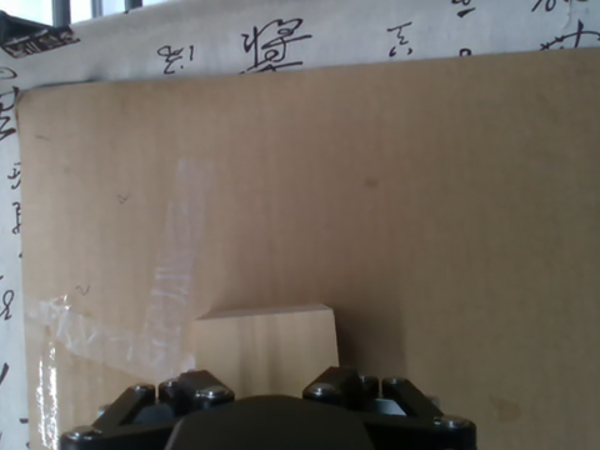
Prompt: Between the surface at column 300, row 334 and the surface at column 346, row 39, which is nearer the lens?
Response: The surface at column 300, row 334

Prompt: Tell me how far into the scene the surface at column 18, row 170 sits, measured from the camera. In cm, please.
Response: About 29.1 cm

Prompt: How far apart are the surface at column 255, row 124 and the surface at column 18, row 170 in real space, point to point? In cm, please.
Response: About 12.7 cm

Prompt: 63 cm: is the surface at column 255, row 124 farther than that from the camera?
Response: No

